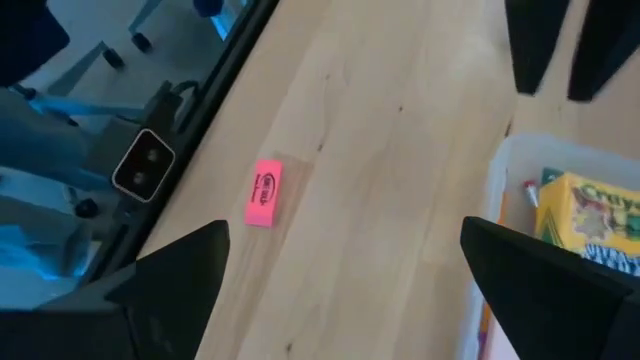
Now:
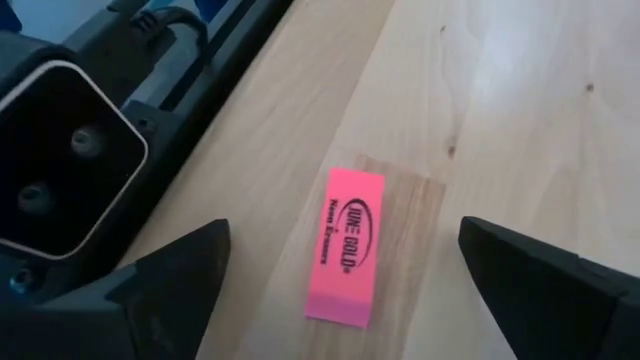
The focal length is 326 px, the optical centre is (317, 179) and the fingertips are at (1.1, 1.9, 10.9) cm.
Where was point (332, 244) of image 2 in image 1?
[256, 194]
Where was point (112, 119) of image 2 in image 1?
[161, 146]
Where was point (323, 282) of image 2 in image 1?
[252, 209]
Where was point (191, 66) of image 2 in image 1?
[191, 107]
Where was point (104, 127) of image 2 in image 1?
[158, 149]
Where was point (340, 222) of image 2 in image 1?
[260, 184]
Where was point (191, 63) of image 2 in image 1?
[191, 106]
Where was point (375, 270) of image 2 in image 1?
[275, 203]
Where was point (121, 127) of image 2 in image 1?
[164, 148]
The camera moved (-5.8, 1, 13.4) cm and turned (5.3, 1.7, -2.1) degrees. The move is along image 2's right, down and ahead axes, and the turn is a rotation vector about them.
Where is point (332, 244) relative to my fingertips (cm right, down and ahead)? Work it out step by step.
Same point in image 1: (256, 194)
Lens distortion: small
Corrected for the turn = (256, 194) rotated by (-5.3, -1.7, 2.1) degrees = (244, 222)
Shift in x = 244 - 332 = -88 px
Pixels from centre = 244 - 317 = -73 px
Depth = (focal length · move right - pixels from centre · move ahead) / shift = (326 · (-5.8) - (-73) · 13.4) / (-88) = (-1890.8 - (-978.2)) / (-88) = -912.6 / (-88) = 10.4 cm
Right of the camera = (x - centre x) · depth / focal length = (332 - 317) · 10.4 / 326 = 0.5 cm
Down from the camera = (y - centre y) · depth / focal length = (244 - 179) · 10.4 / 326 = 2.1 cm
Offset = (right, down, depth) - fingertips = (0.5, 2.1, 10.4) - (1.1, 1.9, 10.9) = (-0.6, 0.2, -0.5) cm
Would closing now pinch that exact spot? yes
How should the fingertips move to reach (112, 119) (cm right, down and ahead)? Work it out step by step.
Same point in image 1: (161, 146)
Lens distortion: small
Corrected for the turn = (161, 146) rotated by (-5.3, -1.7, 2.1) degrees = (151, 170)
Shift in y = 170 - 119 = 51 px
Pixels from centre = 170 - 179 = -9 px
Depth = (focal length · move down - pixels from centre · move ahead) / shift = (326 · 1 - (-9) · 13.4) / 51 = (326 - (-120.6)) / 51 = 446.6 / 51 = 8.8 cm
Right of the camera = (x - centre x) · depth / focal length = (112 - 317) · 8.8 / 326 = -5.5 cm
Down from the camera = (y - centre y) · depth / focal length = (119 - 179) · 8.8 / 326 = -1.6 cm
Offset = (right, down, depth) - fingertips = (-5.5, -1.6, 8.8) - (1.1, 1.9, 10.9) = (-6.6, -3.5, -2.1) cm
Would closing now pinch that exact spot? no
